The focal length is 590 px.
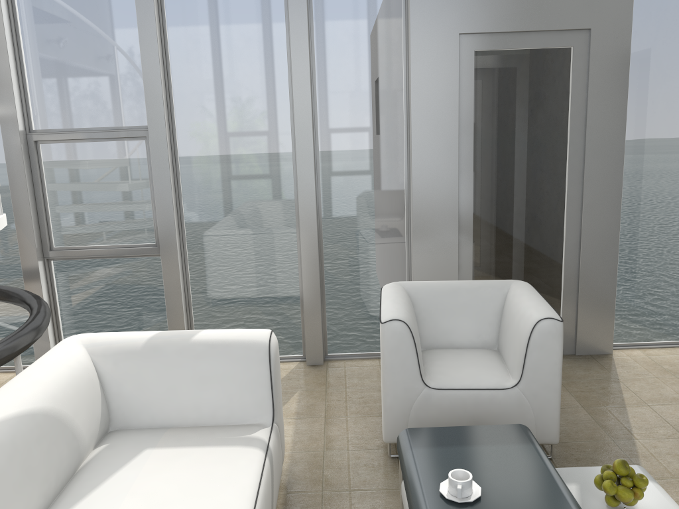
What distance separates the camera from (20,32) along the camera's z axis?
3.66 m

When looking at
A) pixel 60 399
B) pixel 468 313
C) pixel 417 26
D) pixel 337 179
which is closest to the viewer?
pixel 60 399

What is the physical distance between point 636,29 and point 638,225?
1247 mm

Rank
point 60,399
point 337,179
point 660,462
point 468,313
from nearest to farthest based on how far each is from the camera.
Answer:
point 60,399
point 660,462
point 468,313
point 337,179

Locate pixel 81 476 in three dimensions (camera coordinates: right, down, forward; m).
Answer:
(-0.91, 0.79, 2.08)

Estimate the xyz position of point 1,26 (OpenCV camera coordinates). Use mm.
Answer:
(-2032, -1374, 3537)

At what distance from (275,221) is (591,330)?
2.24 metres

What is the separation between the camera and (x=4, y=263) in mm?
3950

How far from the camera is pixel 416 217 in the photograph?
3790 mm

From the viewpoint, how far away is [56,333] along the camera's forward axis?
13.2ft

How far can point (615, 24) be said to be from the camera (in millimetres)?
3562

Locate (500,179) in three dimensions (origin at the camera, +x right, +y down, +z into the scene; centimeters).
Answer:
(103, -48, 377)

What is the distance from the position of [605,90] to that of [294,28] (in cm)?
195

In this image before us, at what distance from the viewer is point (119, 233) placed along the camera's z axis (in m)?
3.91

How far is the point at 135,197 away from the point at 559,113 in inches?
109

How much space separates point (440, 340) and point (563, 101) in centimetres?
173

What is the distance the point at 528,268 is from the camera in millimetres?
3896

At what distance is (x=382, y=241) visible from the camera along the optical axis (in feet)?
12.9

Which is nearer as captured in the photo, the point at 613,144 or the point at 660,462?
the point at 660,462

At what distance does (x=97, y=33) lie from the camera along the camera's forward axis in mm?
3659

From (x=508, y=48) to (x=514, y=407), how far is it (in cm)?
218

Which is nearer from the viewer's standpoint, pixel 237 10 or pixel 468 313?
pixel 468 313
